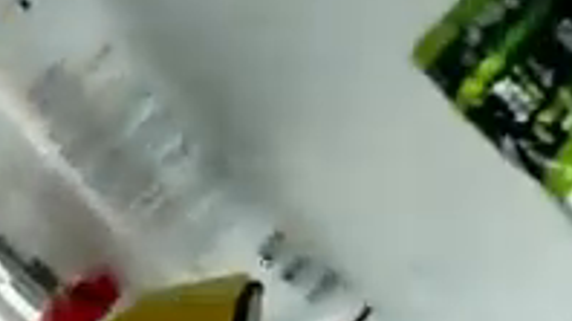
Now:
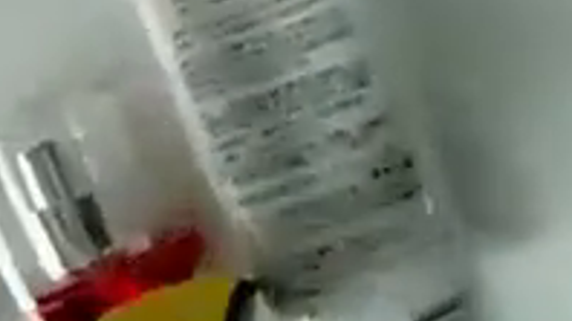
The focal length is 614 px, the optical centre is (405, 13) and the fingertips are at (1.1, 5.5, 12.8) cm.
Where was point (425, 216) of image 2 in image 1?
[240, 184]
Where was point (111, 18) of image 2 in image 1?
[3, 141]
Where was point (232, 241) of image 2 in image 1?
[132, 259]
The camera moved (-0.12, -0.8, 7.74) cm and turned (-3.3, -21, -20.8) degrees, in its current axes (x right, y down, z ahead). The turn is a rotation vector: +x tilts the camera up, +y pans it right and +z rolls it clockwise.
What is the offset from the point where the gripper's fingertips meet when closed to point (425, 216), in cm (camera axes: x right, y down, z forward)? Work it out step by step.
Match in image 1: (240, 184)
Lens distortion: significant, but it mostly cancels in the depth
Corrected for the turn = (240, 184) rotated by (3.3, 21, 20.8) degrees = (424, 114)
Disparity in y = 114 - 216 = -102 px
Pixels from centre = 114 - 13 = 101 px
Depth = (focal length × move down - pixels from centre × move ahead) / disparity = (614 × (-0.8) - 101 × 7.74) / (-102) = (-491.2 - 781.74) / (-102) = -1272.94 / (-102) = 12.5 cm
Right of the camera ≈ 0.4 cm
Down from the camera ≈ 4.3 cm
From the fingertips = (right, down, depth) - fingertips = (0.4, 4.3, 12.5) - (1.1, 5.5, 12.8) = (-0.7, -1.2, -0.3) cm
Between the fingers? maybe
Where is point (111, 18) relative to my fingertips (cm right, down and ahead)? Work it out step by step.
Match in image 1: (3, 141)
Lens distortion: too large to triangulate
Depth ≈ 13.7 cm
Right of the camera ≈ -7.1 cm
Down from the camera ≈ 0.1 cm
From the fingertips = (right, down, depth) - fingertips = (-7.1, 0.1, 13.7) - (1.1, 5.5, 12.8) = (-8.2, -5.4, 0.9) cm
Between the fingers? no
